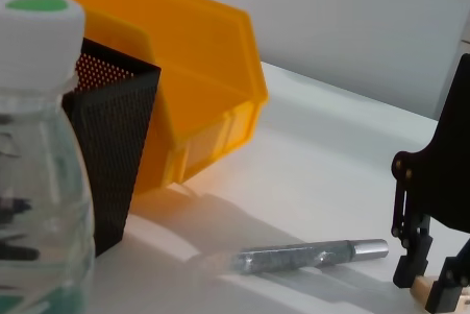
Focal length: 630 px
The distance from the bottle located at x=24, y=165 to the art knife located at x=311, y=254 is 27.6cm.
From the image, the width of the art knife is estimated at 1.5cm.
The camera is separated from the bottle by 15.0cm.
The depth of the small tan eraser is 38.9cm.
